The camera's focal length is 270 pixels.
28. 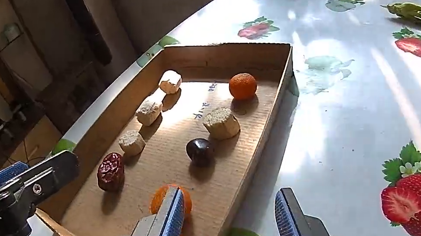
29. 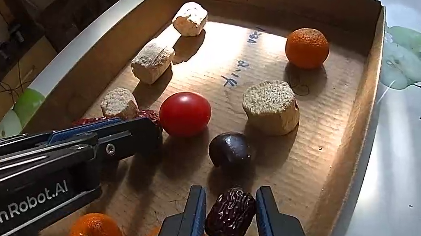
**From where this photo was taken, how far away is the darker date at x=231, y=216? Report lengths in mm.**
109 mm

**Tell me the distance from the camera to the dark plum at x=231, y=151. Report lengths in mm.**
139 mm

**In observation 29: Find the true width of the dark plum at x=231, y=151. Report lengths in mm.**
23 mm

